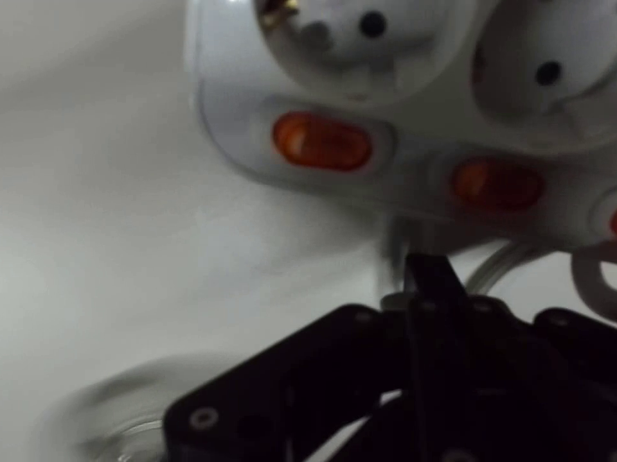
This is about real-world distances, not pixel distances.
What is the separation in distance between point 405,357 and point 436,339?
0.067 feet

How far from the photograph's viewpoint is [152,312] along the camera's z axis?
194 mm

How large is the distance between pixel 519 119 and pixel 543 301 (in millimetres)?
102

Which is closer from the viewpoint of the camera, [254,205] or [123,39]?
[123,39]

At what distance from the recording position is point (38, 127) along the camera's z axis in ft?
0.54

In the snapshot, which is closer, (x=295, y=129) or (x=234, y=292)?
(x=295, y=129)

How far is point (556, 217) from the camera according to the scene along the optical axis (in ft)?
0.38

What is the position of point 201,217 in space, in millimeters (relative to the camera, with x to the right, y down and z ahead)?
(-39, -5, 175)

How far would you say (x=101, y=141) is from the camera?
6.50 inches

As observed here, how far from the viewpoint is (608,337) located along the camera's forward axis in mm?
108

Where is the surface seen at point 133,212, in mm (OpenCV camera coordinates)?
(-63, -7, 176)

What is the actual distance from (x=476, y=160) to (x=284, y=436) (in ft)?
0.25

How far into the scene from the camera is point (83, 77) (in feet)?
0.51

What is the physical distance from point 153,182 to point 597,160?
0.14 m

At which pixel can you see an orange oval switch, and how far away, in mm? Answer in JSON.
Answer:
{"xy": [322, 142], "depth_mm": 112}

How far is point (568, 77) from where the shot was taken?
0.334 feet

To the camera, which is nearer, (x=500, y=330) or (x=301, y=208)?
(x=500, y=330)

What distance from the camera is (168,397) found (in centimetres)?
21.4
